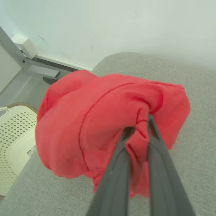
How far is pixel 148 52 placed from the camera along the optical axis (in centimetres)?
47.8

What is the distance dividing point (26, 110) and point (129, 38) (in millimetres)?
480

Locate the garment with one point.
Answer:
(102, 120)

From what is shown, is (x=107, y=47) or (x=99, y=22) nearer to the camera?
(x=99, y=22)

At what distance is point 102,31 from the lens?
0.506 meters

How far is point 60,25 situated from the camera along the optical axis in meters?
0.571

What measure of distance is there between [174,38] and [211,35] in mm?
100

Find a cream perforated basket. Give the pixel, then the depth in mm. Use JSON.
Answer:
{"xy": [3, 144], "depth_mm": 684}

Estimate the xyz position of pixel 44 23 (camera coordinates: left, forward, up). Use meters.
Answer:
(0.233, 0.598, 0.315)

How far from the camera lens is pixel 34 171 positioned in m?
0.237

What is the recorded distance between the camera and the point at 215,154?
193 millimetres

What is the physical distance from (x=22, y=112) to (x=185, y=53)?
25.23 inches

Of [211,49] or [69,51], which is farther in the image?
[69,51]

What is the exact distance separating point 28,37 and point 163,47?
23.24 inches

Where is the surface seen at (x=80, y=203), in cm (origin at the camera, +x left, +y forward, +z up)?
(3.8, 20.1, -13.1)

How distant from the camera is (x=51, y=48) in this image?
70.2cm

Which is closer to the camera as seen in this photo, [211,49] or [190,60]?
[211,49]

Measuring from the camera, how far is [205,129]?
21.6 cm

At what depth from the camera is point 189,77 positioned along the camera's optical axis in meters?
0.289
